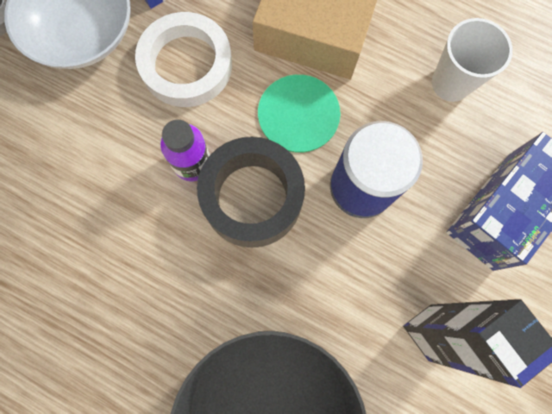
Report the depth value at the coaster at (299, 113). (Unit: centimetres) Roughly 56.4 centimetres.
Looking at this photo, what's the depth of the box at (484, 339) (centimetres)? Roughly 32.8 centimetres.
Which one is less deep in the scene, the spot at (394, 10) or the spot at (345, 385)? The spot at (345, 385).
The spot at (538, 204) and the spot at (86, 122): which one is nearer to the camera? The spot at (538, 204).
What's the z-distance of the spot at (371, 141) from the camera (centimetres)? Roughly 44.5 centimetres.
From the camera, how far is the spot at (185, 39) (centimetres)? Roughly 58.7 centimetres.
